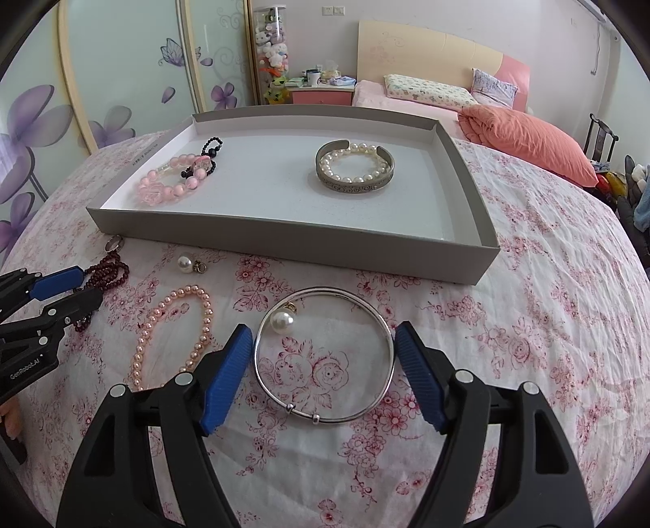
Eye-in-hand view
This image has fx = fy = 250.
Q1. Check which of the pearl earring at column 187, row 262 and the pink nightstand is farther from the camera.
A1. pink nightstand

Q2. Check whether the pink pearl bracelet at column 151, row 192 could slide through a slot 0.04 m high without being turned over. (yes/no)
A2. yes

